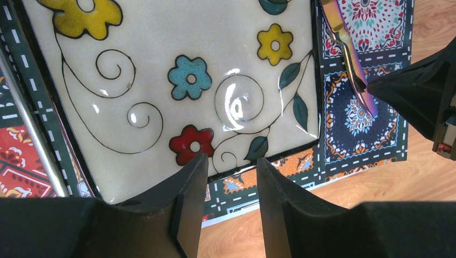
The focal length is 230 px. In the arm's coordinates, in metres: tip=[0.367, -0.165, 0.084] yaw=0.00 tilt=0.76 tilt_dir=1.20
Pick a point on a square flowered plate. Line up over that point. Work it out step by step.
Square flowered plate: pixel (185, 77)
Where the gripper would land: (210, 140)
Error right in the picture ≈ -0.021 m
Error up in the picture ≈ 0.053 m
Picture right, in the arm's axes = (cos(yaw), sin(yaw)) = (cos(0.00), sin(0.00)) = (1.000, 0.000)
Picture up, in the arm's axes = (-sin(yaw), cos(yaw)) = (0.000, 1.000)
Move = error right · picture right + error up · picture up = -0.021 · (1.000, 0.000) + 0.053 · (0.000, 1.000) = (-0.021, 0.053) m
Target = tip + move = (0.367, -0.165) + (-0.021, 0.053) = (0.346, -0.112) m
Length of the move = √((-0.021)² + 0.053²) = 0.057 m
Already lined up (within 0.02 m)? 0.057 ≥ 0.02, so no
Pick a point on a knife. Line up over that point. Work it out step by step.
Knife: pixel (339, 34)
Where the gripper would land: (210, 140)
Error right in the picture ≈ 0.130 m
Error up in the picture ≈ 0.100 m
Picture right, in the arm's axes = (cos(yaw), sin(yaw)) = (cos(0.00), sin(0.00)) = (1.000, 0.000)
Picture up, in the arm's axes = (-sin(yaw), cos(yaw)) = (0.000, 1.000)
Move = error right · picture right + error up · picture up = 0.130 · (1.000, 0.000) + 0.100 · (0.000, 1.000) = (0.130, 0.100) m
Target = tip + move = (0.367, -0.165) + (0.130, 0.100) = (0.497, -0.065) m
Length of the move = √(0.130² + 0.100²) = 0.164 m
Already lined up (within 0.02 m)? 0.164 ≥ 0.02, so no
